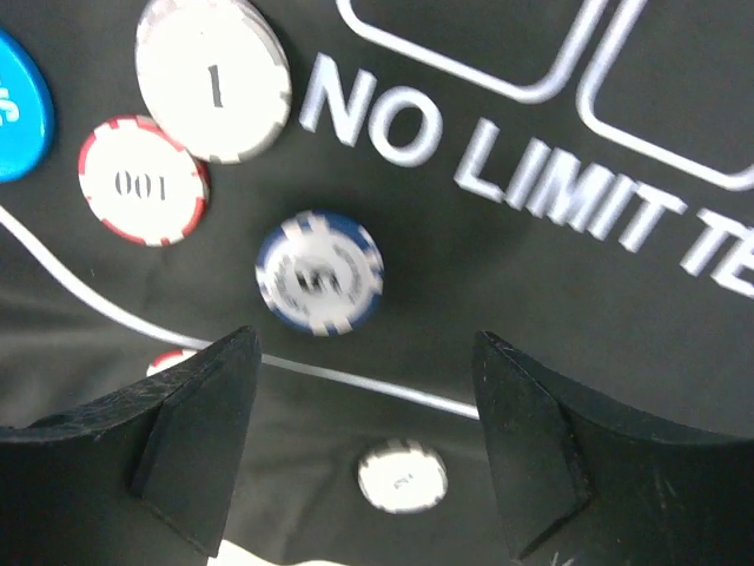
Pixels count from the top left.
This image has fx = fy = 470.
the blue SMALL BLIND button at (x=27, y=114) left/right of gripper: Left.
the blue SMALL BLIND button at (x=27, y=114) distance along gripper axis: 5 cm.
